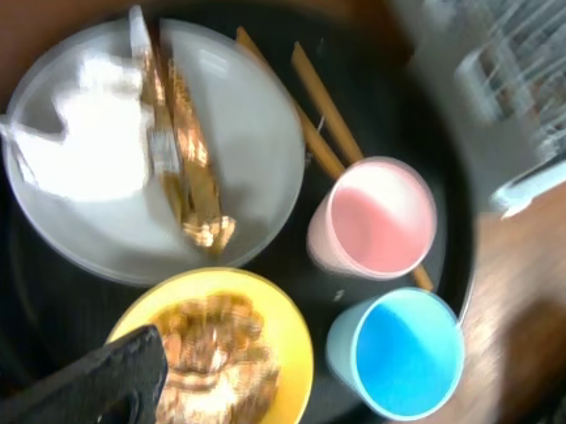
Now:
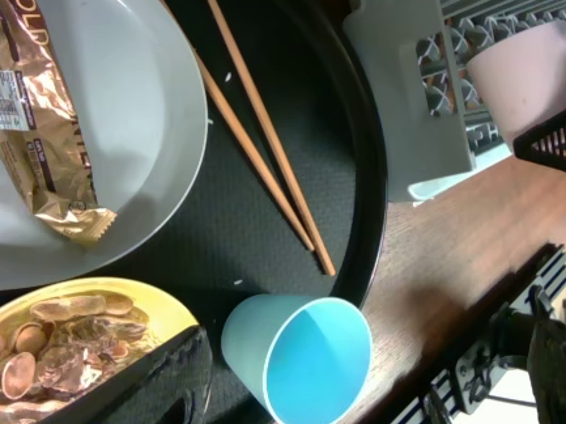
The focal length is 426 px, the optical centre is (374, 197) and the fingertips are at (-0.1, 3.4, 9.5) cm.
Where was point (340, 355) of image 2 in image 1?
[428, 344]
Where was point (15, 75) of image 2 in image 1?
[173, 136]
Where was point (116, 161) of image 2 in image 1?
[237, 193]
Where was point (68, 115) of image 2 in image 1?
[205, 161]
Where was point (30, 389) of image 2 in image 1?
[178, 363]
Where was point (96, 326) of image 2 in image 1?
[223, 317]
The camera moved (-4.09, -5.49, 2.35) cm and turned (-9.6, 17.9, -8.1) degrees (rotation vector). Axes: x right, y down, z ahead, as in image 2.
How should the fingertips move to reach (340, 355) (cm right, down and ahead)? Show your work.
Same point in image 1: (428, 344)
Lens distortion: small
With the camera's turn undone = (428, 344) rotated by (9.6, -17.9, 8.1) degrees = (278, 266)
Disparity in y = 266 - 355 = -89 px
Pixels from centre = 266 - 197 = 69 px
Depth = (focal length * move down - pixels from centre * move ahead) / disparity = (426 * (-5.49) - 69 * 2.35) / (-89) = (-2338.74 - 162.15) / (-89) = -2500.89 / (-89) = 28.1 cm
Right of the camera = (x - centre x) * depth / focal length = (340 - 374) * 28.1 / 426 = -2.2 cm
Down from the camera = (y - centre y) * depth / focal length = (355 - 197) * 28.1 / 426 = 10.4 cm
Offset = (right, down, depth) - fingertips = (-2.2, 10.4, 28.1) - (-0.1, 3.4, 9.5) = (-2.1, 7.0, 18.6) cm
Would the fingertips close on that exact spot? no
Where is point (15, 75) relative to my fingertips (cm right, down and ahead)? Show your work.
Same point in image 1: (173, 136)
Lens distortion: small
With the camera's turn undone = (173, 136) rotated by (9.6, -17.9, 8.1) degrees = (-22, -13)
Disparity in y = -13 - 75 = -88 px
Pixels from centre = -13 - 197 = -210 px
Depth = (focal length * move down - pixels from centre * move ahead) / disparity = (426 * (-5.49) - (-210) * 2.35) / (-88) = (-2338.74 - (-493.5)) / (-88) = -1845.24 / (-88) = 21.0 cm
Right of the camera ≈ -18.0 cm
Down from the camera ≈ -6.1 cm
Offset = (right, down, depth) - fingertips = (-18.0, -6.1, 21.0) - (-0.1, 3.4, 9.5) = (-17.9, -9.5, 11.5) cm
Would the fingertips close on that exact spot? no
